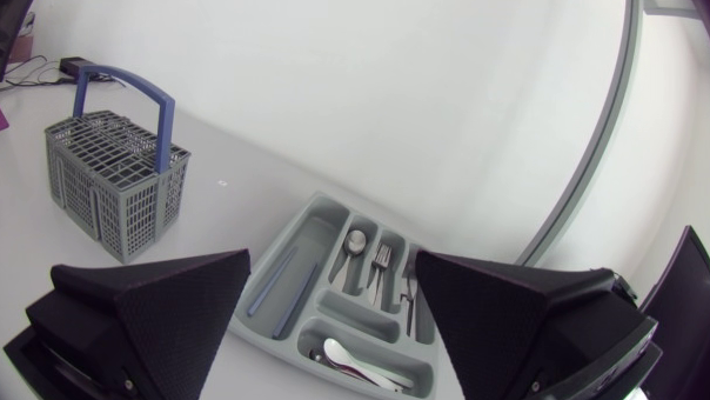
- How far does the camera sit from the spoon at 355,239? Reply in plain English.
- From the viewpoint of this photo, the spoon at 355,239 is 531 millimetres away.
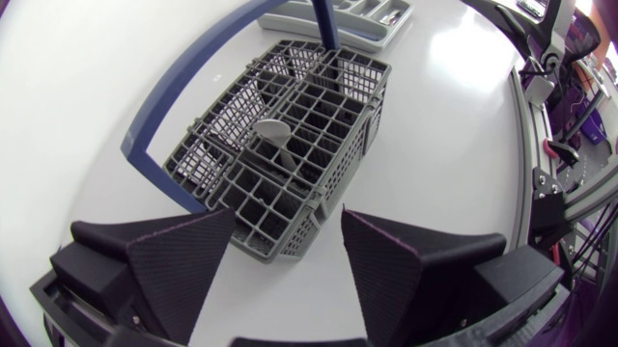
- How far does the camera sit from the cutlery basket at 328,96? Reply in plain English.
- From the viewpoint of this photo, the cutlery basket at 328,96 is 199 millimetres away.
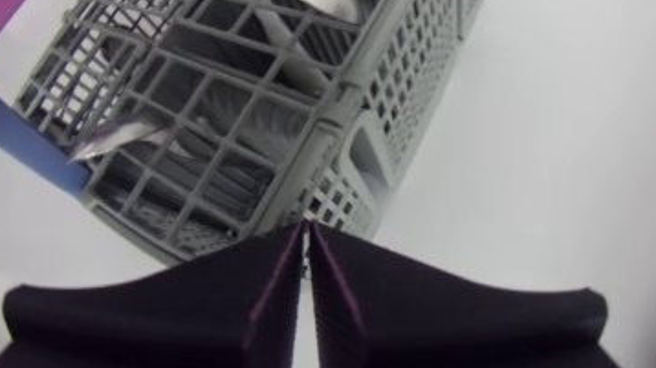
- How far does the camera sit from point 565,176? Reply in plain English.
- From the viewpoint of this photo, point 565,176 is 194 millimetres away.
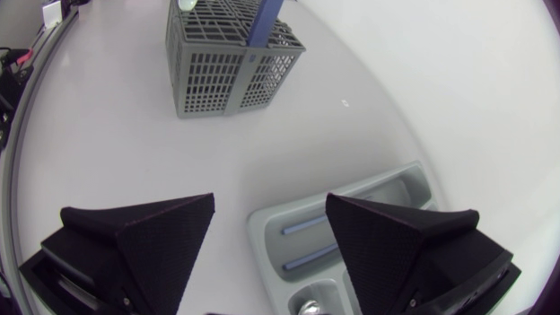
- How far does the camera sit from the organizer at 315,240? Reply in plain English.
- From the viewpoint of this photo, the organizer at 315,240 is 242 millimetres away.
